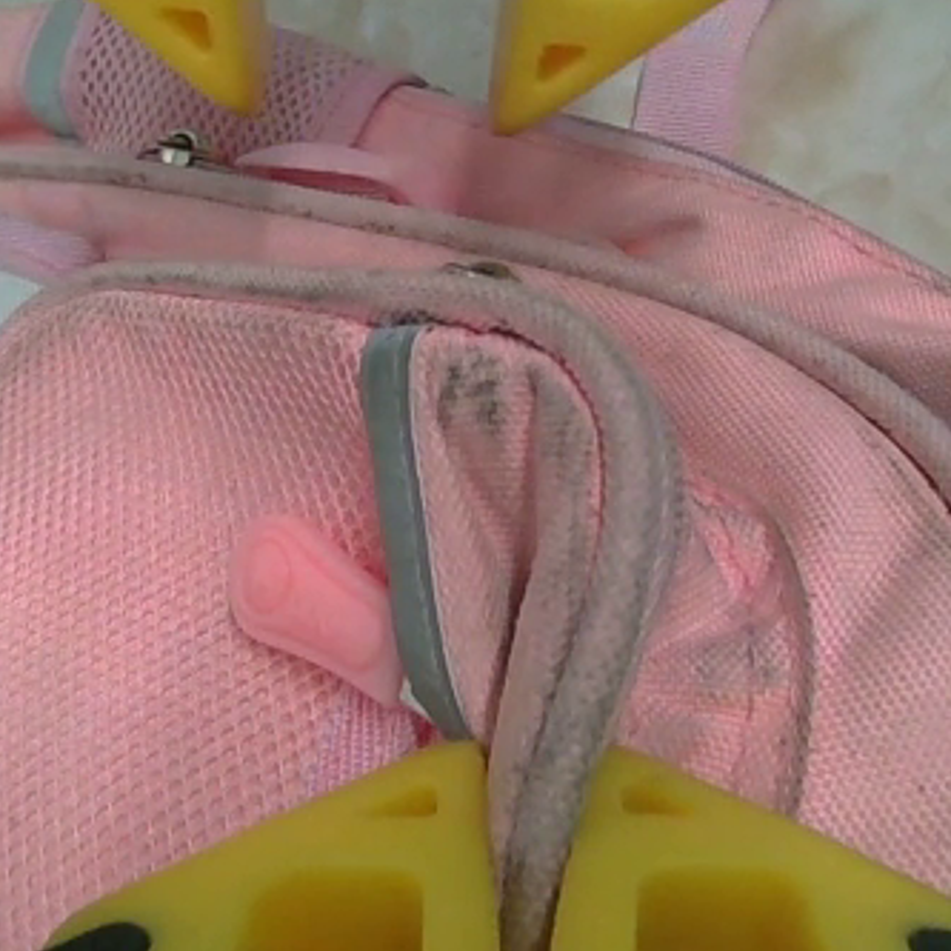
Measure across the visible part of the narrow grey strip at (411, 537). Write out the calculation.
Actual size ≈ 3.9 cm
Edges: (385, 329), (436, 726)
Apparent size = √((436 − 385)² + (726 − 329)²) = 400 px
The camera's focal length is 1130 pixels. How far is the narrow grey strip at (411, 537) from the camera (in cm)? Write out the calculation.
Distance = focal length × actual size ÷ apparent size = 1130 × 3.9 ÷ 400 = 11.0 cm
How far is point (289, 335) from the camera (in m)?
0.127
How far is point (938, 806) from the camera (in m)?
0.102
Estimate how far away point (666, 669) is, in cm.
10.7
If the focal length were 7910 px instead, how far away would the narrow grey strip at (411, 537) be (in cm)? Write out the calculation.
Distance = focal length × actual size ÷ apparent size = 7910 × 3.9 ÷ 400 = 77.1 cm
